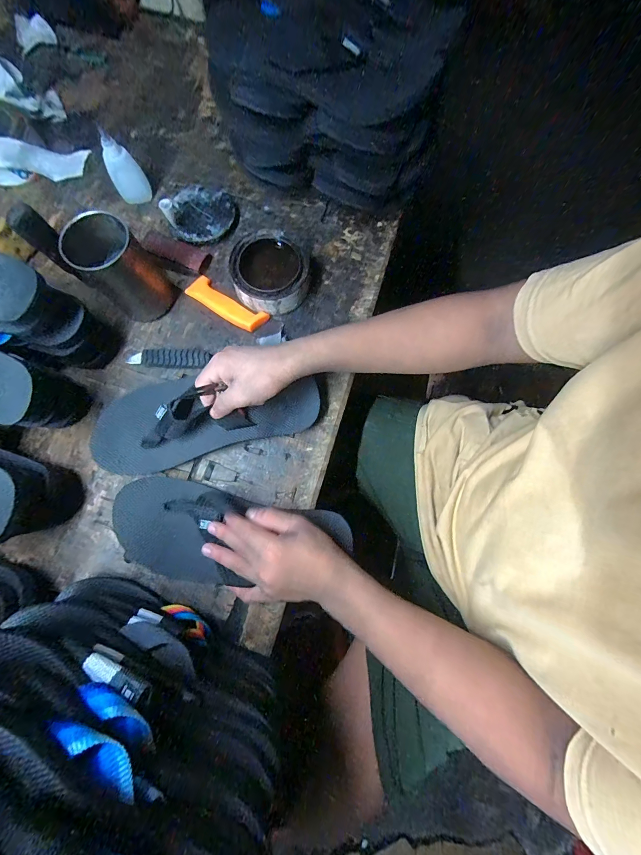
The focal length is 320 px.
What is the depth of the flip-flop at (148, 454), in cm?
40.6
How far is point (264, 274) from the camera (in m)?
0.423
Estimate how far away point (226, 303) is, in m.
0.443
